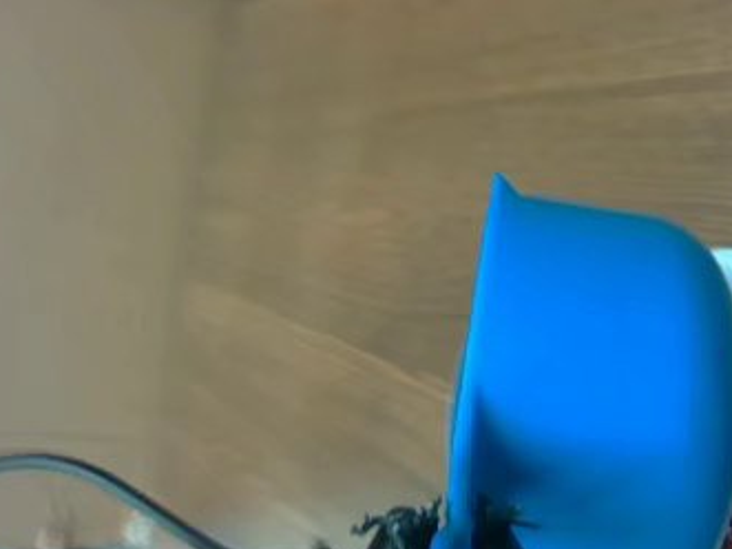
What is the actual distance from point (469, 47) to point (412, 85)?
0.239 feet

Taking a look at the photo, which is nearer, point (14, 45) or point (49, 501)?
point (14, 45)

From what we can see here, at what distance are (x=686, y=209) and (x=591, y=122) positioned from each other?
0.093 m

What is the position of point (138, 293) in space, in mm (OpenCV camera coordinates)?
(-296, 26, 999)

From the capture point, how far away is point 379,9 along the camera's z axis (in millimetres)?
670

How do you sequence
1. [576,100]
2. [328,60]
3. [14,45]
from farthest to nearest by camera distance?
[14,45]
[328,60]
[576,100]

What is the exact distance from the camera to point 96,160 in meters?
0.954

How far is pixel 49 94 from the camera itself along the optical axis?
0.918 meters

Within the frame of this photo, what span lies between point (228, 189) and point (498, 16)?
0.493m

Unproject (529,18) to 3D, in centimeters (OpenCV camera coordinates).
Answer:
(11.4, -17.8, 49.0)

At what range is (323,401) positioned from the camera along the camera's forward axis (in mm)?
653

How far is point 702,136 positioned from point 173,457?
795mm

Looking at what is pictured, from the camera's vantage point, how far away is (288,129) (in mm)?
800

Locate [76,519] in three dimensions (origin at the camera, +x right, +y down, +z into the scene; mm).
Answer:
(-376, 323, 998)

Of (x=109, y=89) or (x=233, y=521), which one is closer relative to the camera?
(x=233, y=521)

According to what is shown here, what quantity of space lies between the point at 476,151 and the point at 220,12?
0.609 meters

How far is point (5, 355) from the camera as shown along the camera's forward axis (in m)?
0.939

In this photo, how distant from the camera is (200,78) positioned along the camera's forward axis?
3.277 feet

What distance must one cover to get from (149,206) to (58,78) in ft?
0.602

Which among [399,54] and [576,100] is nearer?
[576,100]

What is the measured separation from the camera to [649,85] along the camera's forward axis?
15.55 inches

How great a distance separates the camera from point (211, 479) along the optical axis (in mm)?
846

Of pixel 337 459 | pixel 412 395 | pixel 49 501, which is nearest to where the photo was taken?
pixel 412 395
